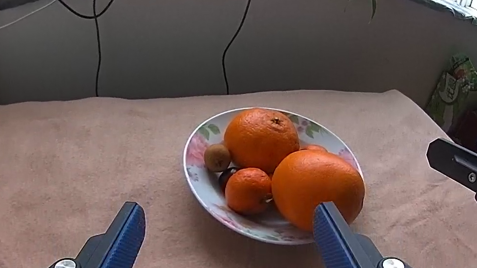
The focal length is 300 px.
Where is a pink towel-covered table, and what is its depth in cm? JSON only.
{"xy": [15, 194], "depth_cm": 23.5}
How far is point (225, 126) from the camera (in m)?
0.326
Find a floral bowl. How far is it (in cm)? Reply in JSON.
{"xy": [198, 194], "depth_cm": 23.8}
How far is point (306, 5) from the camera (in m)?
0.513
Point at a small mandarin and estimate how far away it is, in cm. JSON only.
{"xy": [247, 189], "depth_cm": 23.5}
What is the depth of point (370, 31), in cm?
58.5
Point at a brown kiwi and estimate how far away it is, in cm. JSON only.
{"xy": [216, 156], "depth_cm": 27.2}
